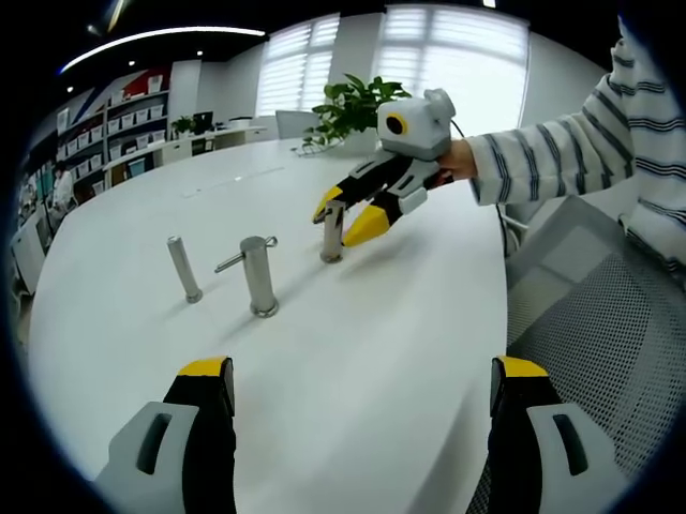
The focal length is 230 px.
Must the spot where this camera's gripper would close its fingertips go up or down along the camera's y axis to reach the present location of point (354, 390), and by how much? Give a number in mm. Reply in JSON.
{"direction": "down", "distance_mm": 28}

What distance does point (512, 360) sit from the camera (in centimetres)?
8.6

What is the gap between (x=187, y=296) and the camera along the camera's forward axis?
6.50 inches

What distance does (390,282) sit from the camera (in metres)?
0.23

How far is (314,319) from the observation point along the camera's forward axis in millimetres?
181

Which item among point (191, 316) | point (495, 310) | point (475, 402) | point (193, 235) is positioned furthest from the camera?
point (193, 235)

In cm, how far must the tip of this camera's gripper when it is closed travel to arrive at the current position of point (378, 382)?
3.9

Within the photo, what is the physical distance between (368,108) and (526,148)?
0.69 metres

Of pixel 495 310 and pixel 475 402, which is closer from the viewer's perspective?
pixel 475 402

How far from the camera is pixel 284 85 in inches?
103.54

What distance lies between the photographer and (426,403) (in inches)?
5.15

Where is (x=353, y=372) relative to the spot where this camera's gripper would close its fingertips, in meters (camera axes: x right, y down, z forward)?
(-0.007, 0.019, 0.031)

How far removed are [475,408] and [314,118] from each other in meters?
1.76

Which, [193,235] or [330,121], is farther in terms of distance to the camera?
[330,121]

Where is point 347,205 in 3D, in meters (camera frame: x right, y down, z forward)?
(-0.012, -0.065, 0.252)

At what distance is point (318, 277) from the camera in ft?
0.73

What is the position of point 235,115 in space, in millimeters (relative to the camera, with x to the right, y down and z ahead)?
(-2499, -2985, 3388)

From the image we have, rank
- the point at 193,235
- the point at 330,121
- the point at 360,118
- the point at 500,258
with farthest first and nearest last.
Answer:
the point at 330,121 > the point at 360,118 > the point at 500,258 > the point at 193,235

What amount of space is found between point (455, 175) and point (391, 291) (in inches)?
6.67

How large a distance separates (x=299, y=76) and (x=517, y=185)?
3625 millimetres

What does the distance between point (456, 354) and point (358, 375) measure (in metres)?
0.08

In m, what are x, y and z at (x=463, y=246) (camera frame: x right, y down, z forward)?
(0.162, -0.023, 0.324)

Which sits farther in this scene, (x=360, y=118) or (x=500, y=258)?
(x=360, y=118)

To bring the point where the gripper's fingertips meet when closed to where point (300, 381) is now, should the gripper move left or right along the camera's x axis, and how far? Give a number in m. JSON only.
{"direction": "left", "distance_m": 0.042}

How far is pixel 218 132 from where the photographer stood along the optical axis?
225.6 cm

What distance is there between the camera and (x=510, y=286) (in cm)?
29.8

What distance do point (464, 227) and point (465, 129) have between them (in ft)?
6.95
